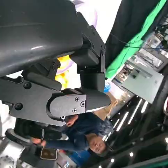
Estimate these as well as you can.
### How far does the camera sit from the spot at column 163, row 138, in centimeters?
313.1 centimeters

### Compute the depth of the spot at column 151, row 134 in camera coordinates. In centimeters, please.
374.7 centimeters

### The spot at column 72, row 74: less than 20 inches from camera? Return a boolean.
false

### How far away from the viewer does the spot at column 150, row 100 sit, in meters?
1.254 meters

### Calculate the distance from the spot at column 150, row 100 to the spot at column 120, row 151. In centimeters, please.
355.7 centimeters

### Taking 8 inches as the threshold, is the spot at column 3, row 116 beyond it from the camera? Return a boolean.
true

